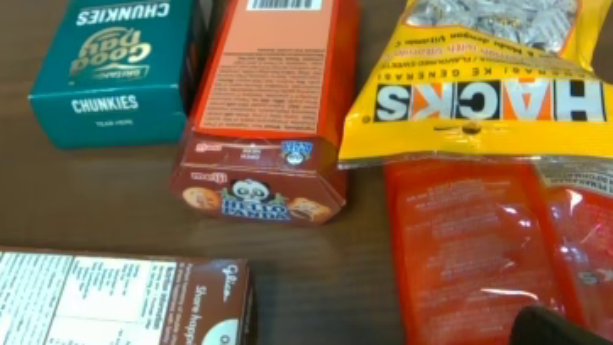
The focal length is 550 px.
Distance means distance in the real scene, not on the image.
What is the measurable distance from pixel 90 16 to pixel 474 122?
20.8cm

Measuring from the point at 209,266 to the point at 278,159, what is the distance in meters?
0.053

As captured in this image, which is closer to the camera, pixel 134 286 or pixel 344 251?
pixel 134 286

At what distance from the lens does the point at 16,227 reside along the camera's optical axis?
262mm

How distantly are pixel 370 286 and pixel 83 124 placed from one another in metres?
0.163

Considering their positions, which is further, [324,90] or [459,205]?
[324,90]

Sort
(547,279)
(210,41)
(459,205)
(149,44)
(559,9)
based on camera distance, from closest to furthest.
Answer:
(547,279), (459,205), (149,44), (559,9), (210,41)

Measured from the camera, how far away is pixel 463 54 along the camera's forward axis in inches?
10.15

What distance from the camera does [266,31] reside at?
0.277 metres

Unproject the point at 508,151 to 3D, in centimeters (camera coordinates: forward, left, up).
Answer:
(22.2, -7.6, 0.8)

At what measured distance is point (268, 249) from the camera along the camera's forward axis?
0.828 feet

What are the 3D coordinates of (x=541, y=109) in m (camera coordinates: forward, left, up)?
(0.233, -0.093, 0.026)

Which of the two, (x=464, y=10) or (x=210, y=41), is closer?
(x=464, y=10)

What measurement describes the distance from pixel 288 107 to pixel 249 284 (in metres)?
0.079

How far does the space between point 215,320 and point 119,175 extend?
111mm

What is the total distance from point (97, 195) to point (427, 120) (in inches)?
6.49

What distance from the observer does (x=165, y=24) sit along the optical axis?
283mm

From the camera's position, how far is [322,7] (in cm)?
28.5

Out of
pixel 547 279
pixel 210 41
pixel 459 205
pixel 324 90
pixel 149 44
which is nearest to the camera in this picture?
pixel 547 279

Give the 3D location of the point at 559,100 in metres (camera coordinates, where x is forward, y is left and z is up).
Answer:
(0.234, -0.100, 0.029)

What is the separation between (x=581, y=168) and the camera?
0.222 m

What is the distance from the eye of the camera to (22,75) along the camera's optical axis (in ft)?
1.087

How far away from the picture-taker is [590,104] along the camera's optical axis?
0.231 meters
